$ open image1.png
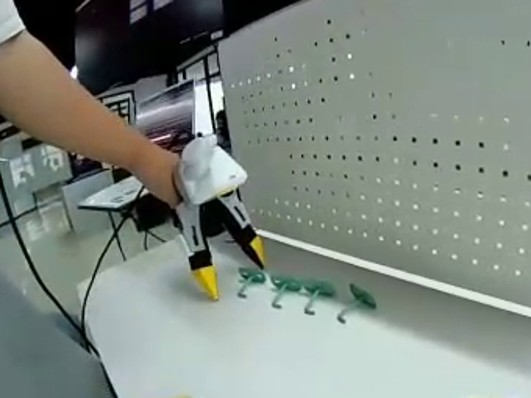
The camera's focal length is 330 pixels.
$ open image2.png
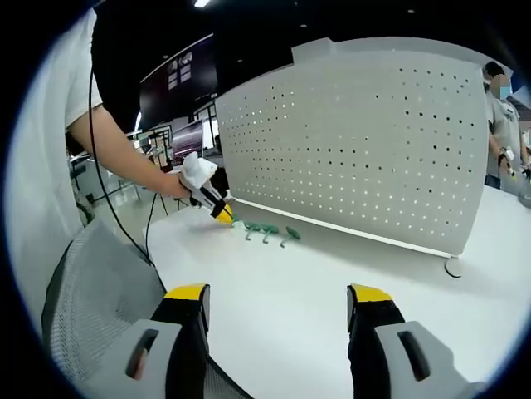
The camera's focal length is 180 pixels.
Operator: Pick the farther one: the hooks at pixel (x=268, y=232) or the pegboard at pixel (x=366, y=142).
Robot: The hooks
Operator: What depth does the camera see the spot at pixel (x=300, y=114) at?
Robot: 34 cm
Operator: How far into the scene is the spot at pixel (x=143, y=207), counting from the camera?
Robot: 278 cm
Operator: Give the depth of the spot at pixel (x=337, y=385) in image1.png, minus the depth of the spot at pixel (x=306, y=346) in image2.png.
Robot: 8 cm
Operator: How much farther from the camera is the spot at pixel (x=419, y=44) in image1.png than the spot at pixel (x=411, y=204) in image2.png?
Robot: 4 cm
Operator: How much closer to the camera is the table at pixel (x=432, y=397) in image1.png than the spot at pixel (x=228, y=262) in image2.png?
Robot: 12 cm
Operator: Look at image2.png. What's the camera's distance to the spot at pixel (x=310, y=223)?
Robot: 42 cm
